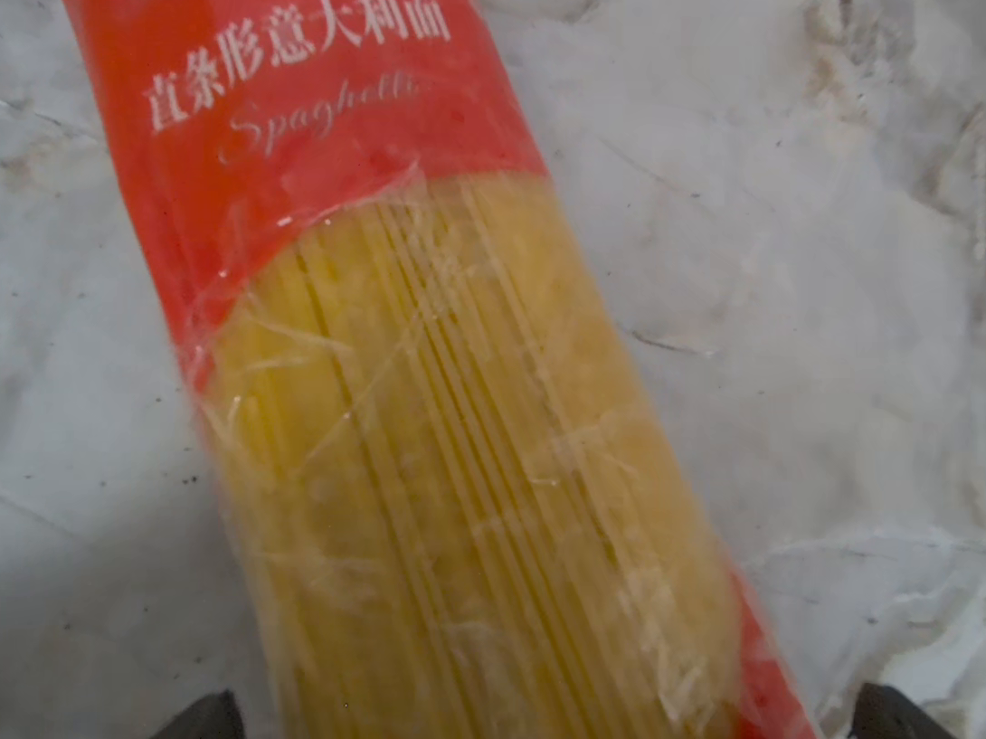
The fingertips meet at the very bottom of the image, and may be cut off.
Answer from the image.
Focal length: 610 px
Query: What move in the plane perpendicular to the gripper's axis makes the tool tip face the yellow-ended pasta pack head-on?
Result: Right: 0 millimeters; up: 4 millimeters.
